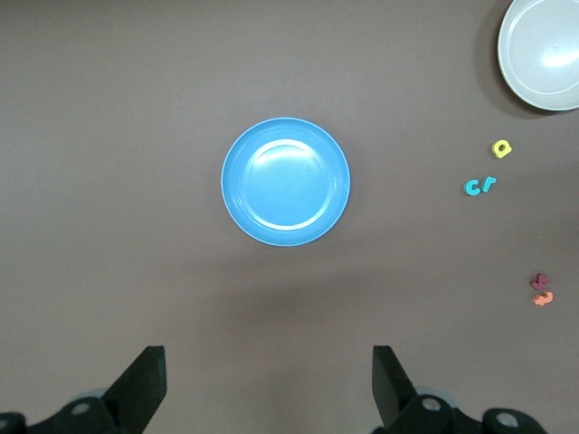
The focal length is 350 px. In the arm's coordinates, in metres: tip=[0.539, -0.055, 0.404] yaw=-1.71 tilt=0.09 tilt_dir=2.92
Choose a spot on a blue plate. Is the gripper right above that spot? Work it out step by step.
Blue plate: at (286, 174)
Spot straight below the gripper: (287, 215)
Offset right in the picture ≈ -0.001 m
Offset up in the picture ≈ 0.066 m
Picture right, in the arm's axes = (cos(yaw), sin(yaw)) = (cos(-1.71), sin(-1.71)) = (-0.139, -0.990)
Picture up, in the arm's axes = (-sin(yaw), cos(yaw)) = (0.990, -0.139)
Move = offset right × picture right + offset up × picture up = -0.001 × (-0.139, -0.990) + 0.066 × (0.990, -0.139) = (0.065, -0.008) m
New position = tip + move = (0.539, -0.055) + (0.065, -0.008) = (0.604, -0.063) m
Length of the move = √(0.065² + (-0.008)²) = 0.065 m
Lined up (within 0.02 m)? 0.065 ≥ 0.02, so no
